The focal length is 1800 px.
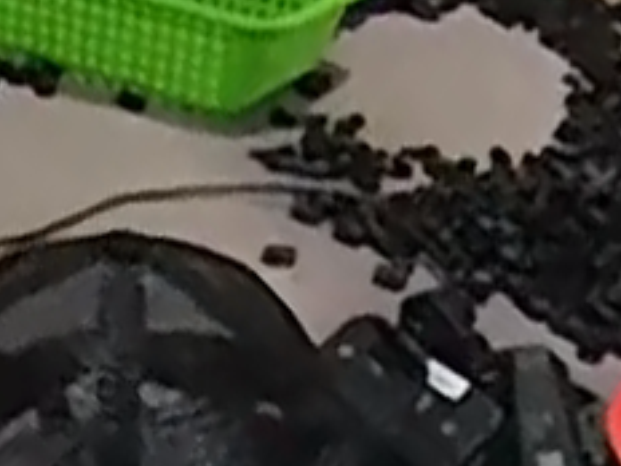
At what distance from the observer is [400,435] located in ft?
2.525

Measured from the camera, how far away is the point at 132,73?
1166 millimetres

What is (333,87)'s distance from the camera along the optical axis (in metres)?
1.249

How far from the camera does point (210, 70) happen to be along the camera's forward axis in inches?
45.62

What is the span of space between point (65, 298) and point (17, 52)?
0.554 metres

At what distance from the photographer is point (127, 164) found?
106.8cm

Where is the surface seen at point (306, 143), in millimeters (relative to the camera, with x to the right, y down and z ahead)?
(-3, -57, 1143)

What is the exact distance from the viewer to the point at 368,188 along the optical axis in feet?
3.596

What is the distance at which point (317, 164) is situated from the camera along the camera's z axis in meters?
1.113

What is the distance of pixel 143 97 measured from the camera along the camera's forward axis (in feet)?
3.843

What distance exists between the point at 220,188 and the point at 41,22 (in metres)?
0.208

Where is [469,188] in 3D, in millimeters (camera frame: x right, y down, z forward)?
(96, -27, 1103)

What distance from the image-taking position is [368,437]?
0.747 m

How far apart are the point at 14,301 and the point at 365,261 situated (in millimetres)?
383

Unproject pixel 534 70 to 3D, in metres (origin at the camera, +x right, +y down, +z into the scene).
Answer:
(0.165, -0.120, 1.347)

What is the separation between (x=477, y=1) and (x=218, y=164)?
1.592 feet

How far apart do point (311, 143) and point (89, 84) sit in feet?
0.505

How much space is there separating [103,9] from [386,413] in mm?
474
